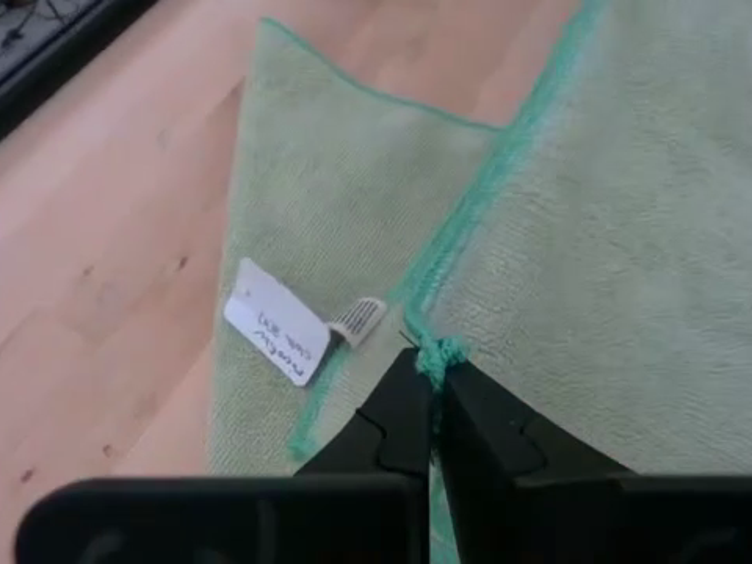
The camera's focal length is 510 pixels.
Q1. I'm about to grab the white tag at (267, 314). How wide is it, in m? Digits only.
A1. 0.027

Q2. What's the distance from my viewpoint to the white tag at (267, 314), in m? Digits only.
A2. 0.214

